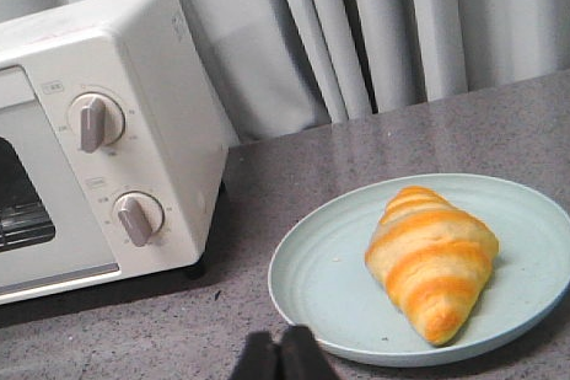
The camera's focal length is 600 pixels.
<question>Do you know how wide the bread at <430, 253> is, in inches? No need to be exact.</question>
<answer>~3 in.</answer>
<question>Camera distance of the bread at <430, 253>, in inches? No need to be exact.</question>
<answer>~14 in.</answer>
